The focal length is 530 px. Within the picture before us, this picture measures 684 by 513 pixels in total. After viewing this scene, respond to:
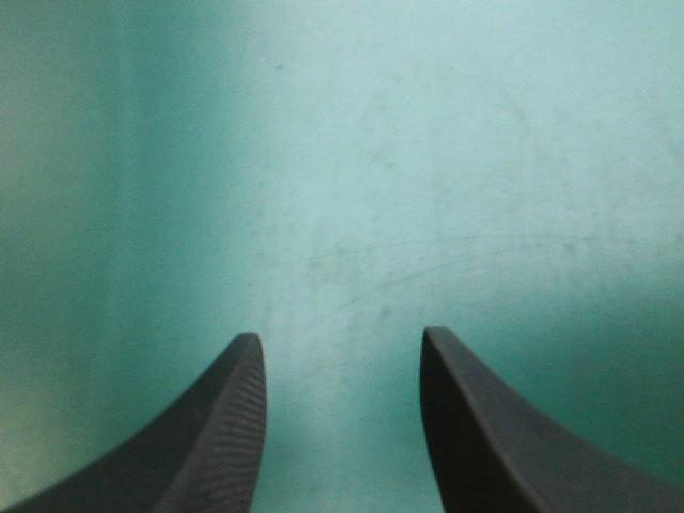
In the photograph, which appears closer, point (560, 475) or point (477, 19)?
point (560, 475)

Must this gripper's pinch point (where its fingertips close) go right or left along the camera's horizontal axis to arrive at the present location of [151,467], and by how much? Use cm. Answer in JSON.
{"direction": "left", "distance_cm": 2.6}

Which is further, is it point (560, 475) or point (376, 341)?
point (376, 341)

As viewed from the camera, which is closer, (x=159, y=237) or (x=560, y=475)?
(x=560, y=475)

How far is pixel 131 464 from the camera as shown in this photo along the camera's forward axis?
7.0 centimetres

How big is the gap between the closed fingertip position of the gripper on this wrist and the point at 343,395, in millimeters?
134

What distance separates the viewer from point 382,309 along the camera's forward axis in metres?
0.263

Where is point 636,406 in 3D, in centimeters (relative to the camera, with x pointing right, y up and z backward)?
(15.5, -9.2, -27.8)

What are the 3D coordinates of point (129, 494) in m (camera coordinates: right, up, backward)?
(-0.024, -0.031, -0.063)

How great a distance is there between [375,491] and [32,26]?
28.1cm

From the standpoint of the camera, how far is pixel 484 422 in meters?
0.079

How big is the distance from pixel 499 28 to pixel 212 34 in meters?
0.181

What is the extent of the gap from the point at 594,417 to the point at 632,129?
0.182m

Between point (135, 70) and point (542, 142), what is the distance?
234mm

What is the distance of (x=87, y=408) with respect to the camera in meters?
0.221

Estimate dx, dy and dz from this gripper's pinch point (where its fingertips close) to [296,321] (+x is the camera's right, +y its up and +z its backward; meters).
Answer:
(-0.021, -0.012, -0.132)

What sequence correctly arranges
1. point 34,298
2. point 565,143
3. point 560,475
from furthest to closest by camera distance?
point 565,143 > point 34,298 > point 560,475

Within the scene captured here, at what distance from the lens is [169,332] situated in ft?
0.781

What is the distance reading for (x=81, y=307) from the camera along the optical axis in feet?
0.766

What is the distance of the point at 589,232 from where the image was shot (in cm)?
30.7

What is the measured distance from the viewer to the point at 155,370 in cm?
23.2

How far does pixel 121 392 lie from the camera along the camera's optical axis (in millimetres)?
226

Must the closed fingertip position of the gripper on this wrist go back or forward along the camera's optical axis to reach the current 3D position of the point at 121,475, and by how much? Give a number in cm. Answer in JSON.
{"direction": "back", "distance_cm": 5.2}

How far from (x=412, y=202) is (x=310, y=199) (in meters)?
0.056

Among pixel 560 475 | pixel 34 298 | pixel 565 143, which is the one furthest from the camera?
pixel 565 143

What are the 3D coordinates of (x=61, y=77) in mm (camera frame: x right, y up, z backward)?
(-138, 76, -266)

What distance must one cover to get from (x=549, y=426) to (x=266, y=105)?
0.240 meters
